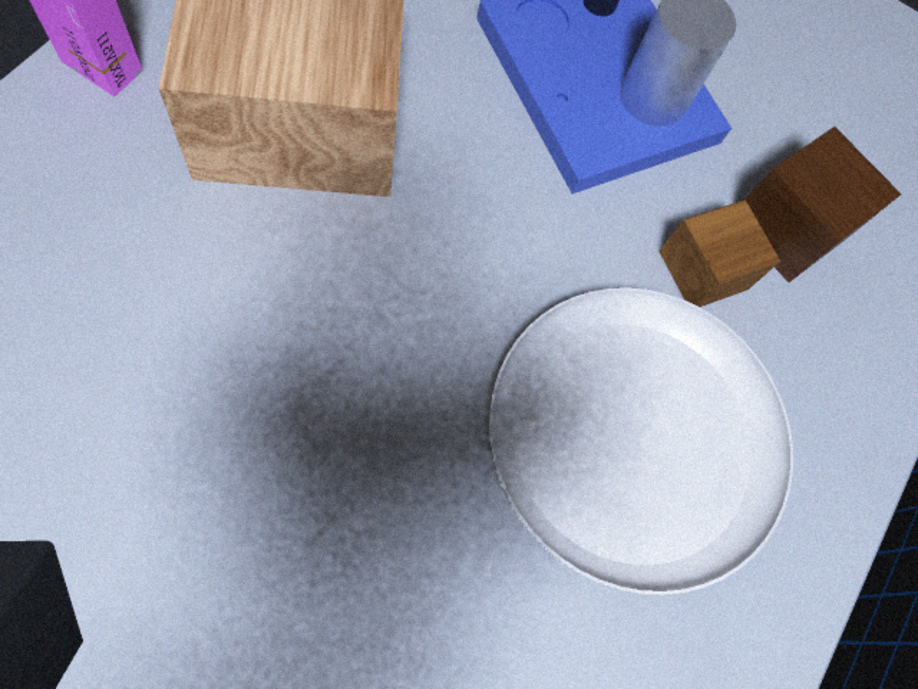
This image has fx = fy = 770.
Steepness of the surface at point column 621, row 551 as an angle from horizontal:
0 degrees
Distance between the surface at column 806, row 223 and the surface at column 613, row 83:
144 millimeters
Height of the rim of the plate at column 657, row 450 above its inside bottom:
16 millimeters
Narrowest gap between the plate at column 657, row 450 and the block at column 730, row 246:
7 millimeters
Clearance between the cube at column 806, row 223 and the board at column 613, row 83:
42 millimeters
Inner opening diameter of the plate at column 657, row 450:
157 millimeters
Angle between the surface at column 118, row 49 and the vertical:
0 degrees
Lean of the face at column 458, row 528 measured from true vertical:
90 degrees
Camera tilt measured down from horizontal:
68 degrees
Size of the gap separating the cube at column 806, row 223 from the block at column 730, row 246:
15 millimeters
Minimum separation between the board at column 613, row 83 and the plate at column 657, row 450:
72 millimeters
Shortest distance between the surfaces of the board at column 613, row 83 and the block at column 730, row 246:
53 millimeters
